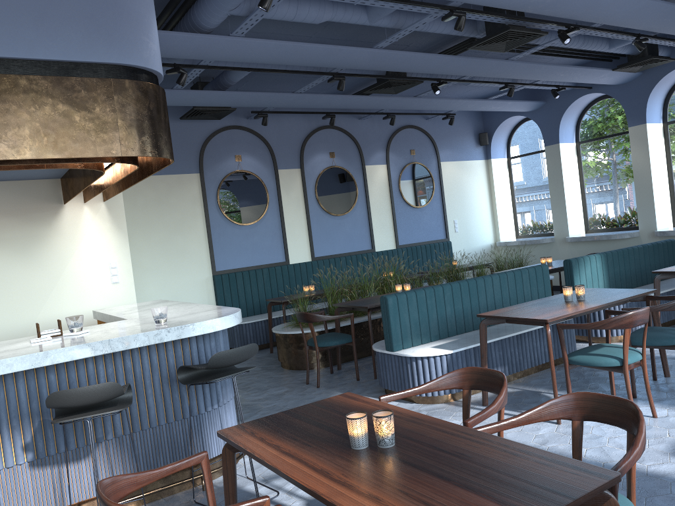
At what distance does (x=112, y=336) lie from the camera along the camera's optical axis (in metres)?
3.47

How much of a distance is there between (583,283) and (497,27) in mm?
2972

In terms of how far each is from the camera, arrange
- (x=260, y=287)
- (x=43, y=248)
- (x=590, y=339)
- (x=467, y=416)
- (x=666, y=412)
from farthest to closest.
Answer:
(x=260, y=287) > (x=43, y=248) > (x=590, y=339) > (x=666, y=412) > (x=467, y=416)

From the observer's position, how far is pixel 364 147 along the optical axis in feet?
33.8

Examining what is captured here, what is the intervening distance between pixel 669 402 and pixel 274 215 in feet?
20.6

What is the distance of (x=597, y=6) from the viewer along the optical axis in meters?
5.56

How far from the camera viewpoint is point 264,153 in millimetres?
9249

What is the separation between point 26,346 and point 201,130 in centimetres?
576

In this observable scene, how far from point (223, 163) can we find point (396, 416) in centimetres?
703

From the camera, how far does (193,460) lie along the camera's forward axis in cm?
237

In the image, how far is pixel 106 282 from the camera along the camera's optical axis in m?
6.40

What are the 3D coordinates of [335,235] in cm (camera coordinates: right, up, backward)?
(-4, 30, -990)

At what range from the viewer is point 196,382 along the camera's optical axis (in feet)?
11.4

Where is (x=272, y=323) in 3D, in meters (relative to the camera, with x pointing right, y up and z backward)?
(-0.95, -1.04, -8.59)

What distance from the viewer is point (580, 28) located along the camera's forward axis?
640cm

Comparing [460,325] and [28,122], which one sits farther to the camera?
[460,325]

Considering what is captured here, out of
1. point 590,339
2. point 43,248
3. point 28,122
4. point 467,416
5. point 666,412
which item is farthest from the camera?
point 43,248

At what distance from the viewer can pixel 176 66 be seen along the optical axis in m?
6.02

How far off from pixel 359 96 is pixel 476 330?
4.16 meters

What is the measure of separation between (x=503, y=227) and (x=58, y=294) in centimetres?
866

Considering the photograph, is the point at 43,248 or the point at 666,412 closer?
the point at 666,412

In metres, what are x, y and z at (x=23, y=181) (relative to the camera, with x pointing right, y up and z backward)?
(-3.23, 0.73, -6.01)

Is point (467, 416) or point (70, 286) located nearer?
point (467, 416)
